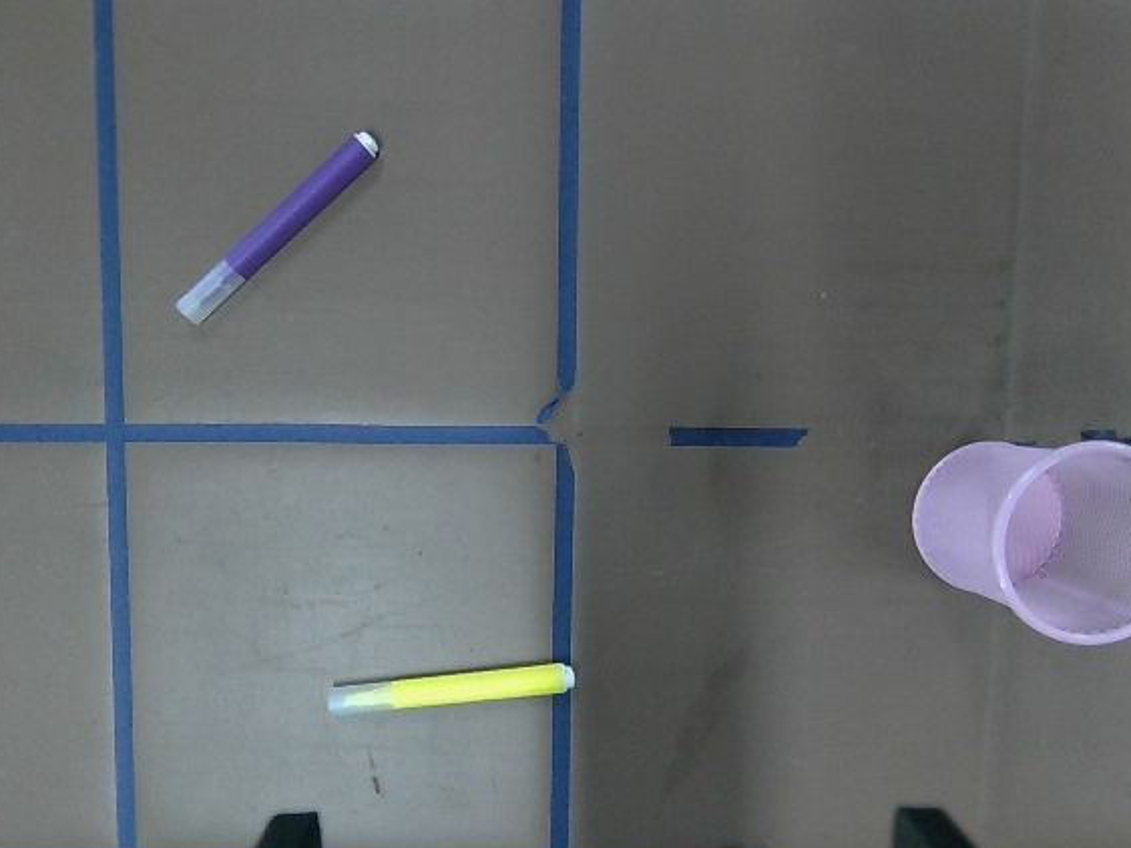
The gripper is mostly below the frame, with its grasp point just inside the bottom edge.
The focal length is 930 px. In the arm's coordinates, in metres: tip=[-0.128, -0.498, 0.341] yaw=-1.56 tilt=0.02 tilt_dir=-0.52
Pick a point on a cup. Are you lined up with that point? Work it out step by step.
Cup: at (1063, 533)
Going straight down, the gripper lands at: (556, 536)
Error right in the picture ≈ 0.271 m
Error up in the picture ≈ 0.001 m
Picture right, in the arm's axes = (cos(yaw), sin(yaw)) = (cos(-1.56), sin(-1.56)) = (0.011, -1.000)
Picture up, in the arm's axes = (-sin(yaw), cos(yaw)) = (1.000, 0.011)
Move = error right × picture right + error up × picture up = 0.271 × (0.011, -1.000) + 0.001 × (1.000, 0.011) = (0.004, -0.271) m
Target = tip + move = (-0.128, -0.498) + (0.004, -0.271) = (-0.124, -0.769) m
Length of the move = √(0.004² + (-0.271)²) = 0.271 m
Lined up (within 0.02 m)? 0.271 ≥ 0.02, so no
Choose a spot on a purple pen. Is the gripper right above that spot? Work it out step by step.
Purple pen: at (358, 151)
Going straight down, the gripper lands at: (556, 536)
Error right in the picture ≈ -0.100 m
Error up in the picture ≈ 0.200 m
Picture right, in the arm's axes = (cos(yaw), sin(yaw)) = (cos(-1.56), sin(-1.56)) = (0.011, -1.000)
Picture up, in the arm's axes = (-sin(yaw), cos(yaw)) = (1.000, 0.011)
Move = error right × picture right + error up × picture up = -0.100 × (0.011, -1.000) + 0.200 × (1.000, 0.011) = (0.199, 0.102) m
Target = tip + move = (-0.128, -0.498) + (0.199, 0.102) = (0.071, -0.396) m
Length of the move = √(0.199² + 0.102²) = 0.224 m
Lined up (within 0.02 m)? 0.224 ≥ 0.02, so no
